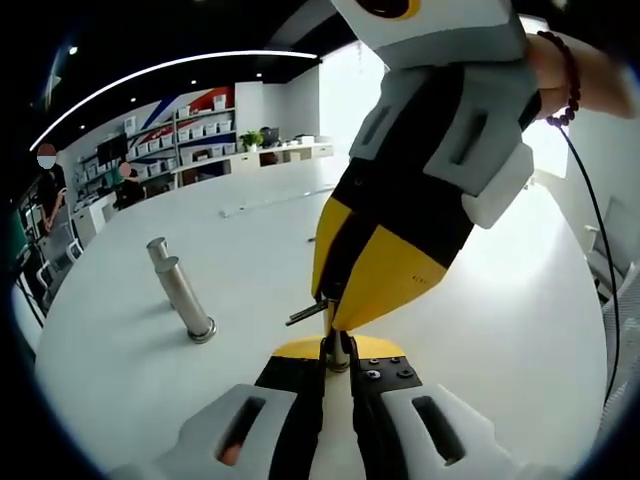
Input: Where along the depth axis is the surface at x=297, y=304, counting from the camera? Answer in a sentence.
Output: The estimated depth of the surface at x=297, y=304 from the camera is 16.5 centimetres.
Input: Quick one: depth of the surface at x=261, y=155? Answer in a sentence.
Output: The z-distance from the camera to the surface at x=261, y=155 is 326.4 centimetres.
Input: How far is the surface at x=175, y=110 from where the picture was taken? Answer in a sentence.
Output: The camera is separated from the surface at x=175, y=110 by 306.0 centimetres.
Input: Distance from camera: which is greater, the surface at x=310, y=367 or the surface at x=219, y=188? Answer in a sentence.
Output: Seen from the camera, of the surface at x=310, y=367 and the surface at x=219, y=188 the further one is the surface at x=219, y=188.
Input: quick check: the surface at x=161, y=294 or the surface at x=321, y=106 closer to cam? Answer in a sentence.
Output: Out of the surface at x=161, y=294 and the surface at x=321, y=106, closest to the camera is the surface at x=161, y=294.
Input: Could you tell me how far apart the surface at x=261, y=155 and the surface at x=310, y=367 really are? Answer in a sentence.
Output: The surface at x=310, y=367 lies at a distance from the surface at x=261, y=155 of about 374.6 centimetres.
